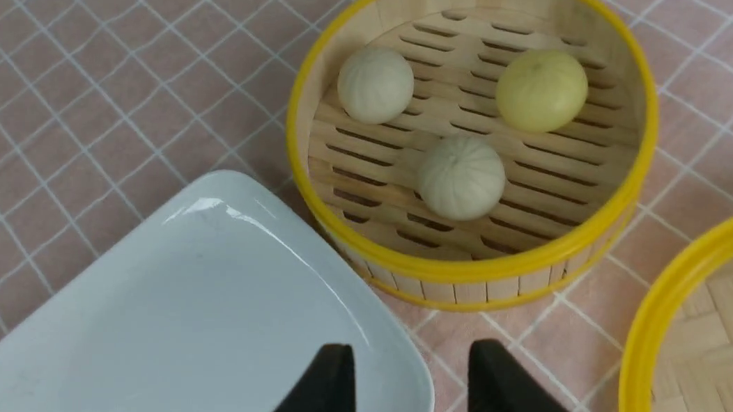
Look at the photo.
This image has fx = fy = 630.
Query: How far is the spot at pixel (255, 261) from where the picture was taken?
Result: Somewhere near 42.8 cm.
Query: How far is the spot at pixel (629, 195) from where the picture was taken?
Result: Somewhere near 34.0 cm.
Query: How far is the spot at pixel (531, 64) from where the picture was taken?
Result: Somewhere near 38.9 cm.
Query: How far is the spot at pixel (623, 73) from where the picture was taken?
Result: Somewhere near 39.2 cm.
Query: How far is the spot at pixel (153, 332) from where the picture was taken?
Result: Somewhere near 42.3 cm.
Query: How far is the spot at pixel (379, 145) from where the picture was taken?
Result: Somewhere near 42.7 cm.
